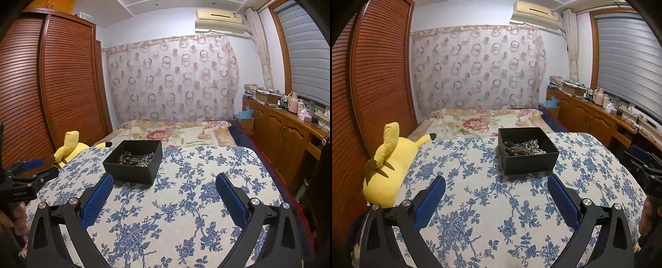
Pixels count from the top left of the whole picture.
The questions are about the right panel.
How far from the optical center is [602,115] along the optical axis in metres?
1.06

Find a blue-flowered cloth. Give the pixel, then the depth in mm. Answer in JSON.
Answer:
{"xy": [476, 206], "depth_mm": 215}

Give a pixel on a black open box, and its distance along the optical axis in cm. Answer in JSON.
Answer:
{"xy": [530, 163], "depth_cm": 27.0}

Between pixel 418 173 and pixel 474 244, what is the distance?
0.22 metres

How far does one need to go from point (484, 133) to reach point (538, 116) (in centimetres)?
71.3

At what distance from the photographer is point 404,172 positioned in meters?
0.45

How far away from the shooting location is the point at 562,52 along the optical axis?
5.791 feet

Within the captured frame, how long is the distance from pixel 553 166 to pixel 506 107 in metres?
2.05

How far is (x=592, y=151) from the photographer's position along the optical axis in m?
0.36

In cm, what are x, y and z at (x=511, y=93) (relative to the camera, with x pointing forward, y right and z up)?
(210.9, 25.5, 81.9)

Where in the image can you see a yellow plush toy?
(387, 165)

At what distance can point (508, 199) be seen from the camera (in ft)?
0.76

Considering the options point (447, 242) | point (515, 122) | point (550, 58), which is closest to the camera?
point (447, 242)

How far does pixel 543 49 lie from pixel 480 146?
2.29 metres

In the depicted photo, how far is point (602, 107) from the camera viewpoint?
121.0 cm

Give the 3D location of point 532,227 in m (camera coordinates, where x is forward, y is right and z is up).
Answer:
(0.176, 0.062, -0.152)

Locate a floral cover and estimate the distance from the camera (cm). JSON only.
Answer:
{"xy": [480, 121], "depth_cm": 123.1}

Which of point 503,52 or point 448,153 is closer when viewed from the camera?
point 448,153

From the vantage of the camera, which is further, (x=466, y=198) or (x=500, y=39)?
(x=500, y=39)

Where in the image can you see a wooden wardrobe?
[373, 82]

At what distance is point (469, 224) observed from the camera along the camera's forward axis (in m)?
0.18

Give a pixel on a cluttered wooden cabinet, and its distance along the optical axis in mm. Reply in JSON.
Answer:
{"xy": [590, 111], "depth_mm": 1244}

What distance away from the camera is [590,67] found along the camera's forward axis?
4.512 feet
